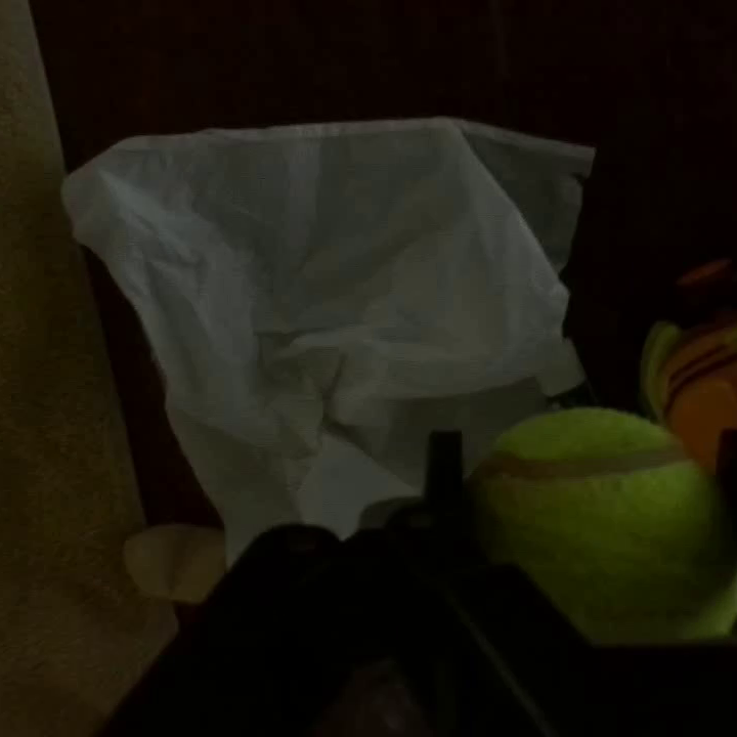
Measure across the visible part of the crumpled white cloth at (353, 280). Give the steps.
Physical size ≈ 18.1 cm
Opposite edges: (161, 373), (591, 167)
Size in pixels = √((591 - 161)² + (373 - 167)²) = 477 px
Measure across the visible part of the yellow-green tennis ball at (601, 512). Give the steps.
Physical size ≈ 5.8 cm
Opposite edges: (506, 432), (734, 623)
Size in pixels = √((734 - 506)² + (623 - 432)²) = 297 px
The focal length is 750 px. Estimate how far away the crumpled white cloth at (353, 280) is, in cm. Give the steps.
Distance = focal length · physical size / size in pixels = 750 · 18.1 / 477 = 28.5 cm
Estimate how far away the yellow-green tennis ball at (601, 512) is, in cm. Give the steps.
Distance = focal length · physical size / size in pixels = 750 · 5.8 / 297 = 14.6 cm
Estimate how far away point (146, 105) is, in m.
0.286
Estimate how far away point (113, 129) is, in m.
0.289
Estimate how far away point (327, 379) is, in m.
0.286
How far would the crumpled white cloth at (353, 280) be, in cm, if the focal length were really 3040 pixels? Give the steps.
Distance = focal length · physical size / size in pixels = 3040 · 18.1 / 477 = 115.4 cm
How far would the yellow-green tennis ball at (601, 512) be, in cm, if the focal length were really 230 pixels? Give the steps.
Distance = focal length · physical size / size in pixels = 230 · 5.8 / 297 = 4.5 cm
